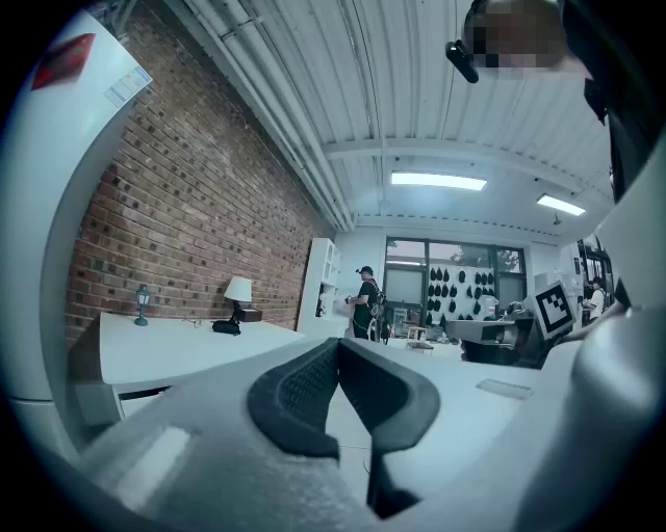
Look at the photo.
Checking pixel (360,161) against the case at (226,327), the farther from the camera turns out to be pixel (360,161).
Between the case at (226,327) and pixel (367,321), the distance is 2.0 metres.
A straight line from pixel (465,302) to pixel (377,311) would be 2.2 metres long.
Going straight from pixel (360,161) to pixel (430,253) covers 2.5 metres.
